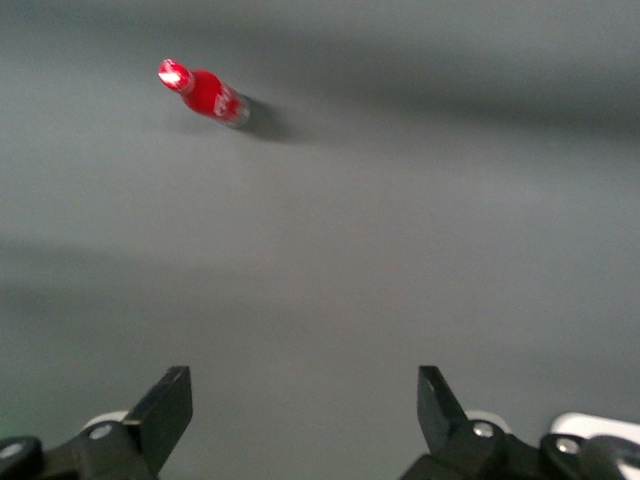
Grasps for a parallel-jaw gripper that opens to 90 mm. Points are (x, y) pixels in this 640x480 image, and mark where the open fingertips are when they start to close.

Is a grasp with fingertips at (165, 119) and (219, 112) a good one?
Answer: No

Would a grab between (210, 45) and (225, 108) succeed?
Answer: No

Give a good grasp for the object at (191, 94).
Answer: [[168, 103], [204, 65]]

